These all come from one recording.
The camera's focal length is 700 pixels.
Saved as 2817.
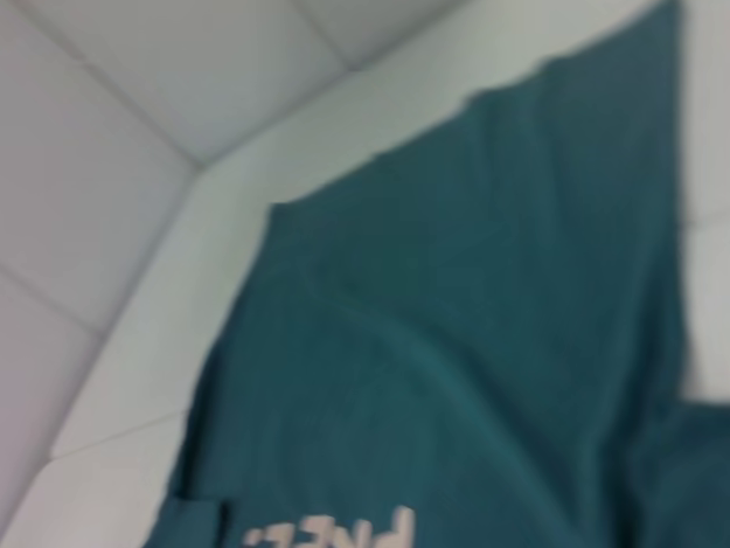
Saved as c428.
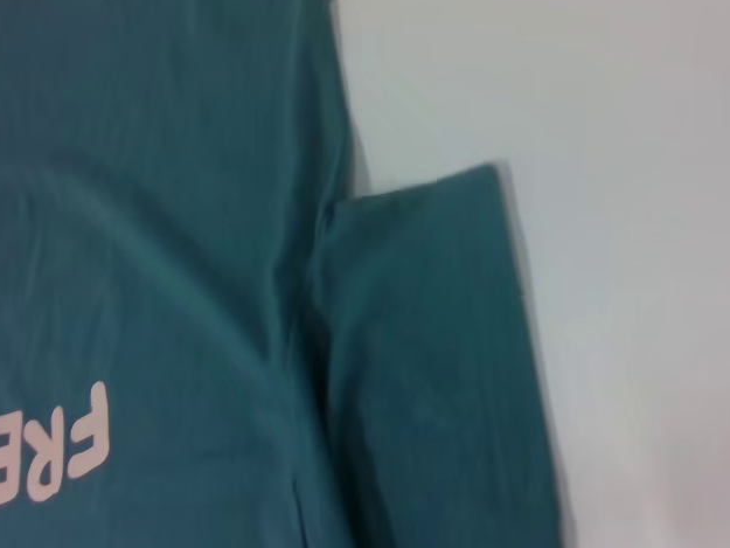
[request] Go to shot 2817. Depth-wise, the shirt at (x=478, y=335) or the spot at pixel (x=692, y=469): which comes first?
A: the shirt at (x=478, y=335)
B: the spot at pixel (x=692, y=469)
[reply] B
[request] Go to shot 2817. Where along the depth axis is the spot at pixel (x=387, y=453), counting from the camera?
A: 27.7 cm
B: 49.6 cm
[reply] B
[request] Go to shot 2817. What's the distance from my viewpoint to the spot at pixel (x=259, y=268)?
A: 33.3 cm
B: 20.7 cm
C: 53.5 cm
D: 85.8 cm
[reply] D
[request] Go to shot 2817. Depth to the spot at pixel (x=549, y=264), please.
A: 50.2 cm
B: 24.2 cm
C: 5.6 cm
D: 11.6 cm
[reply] A
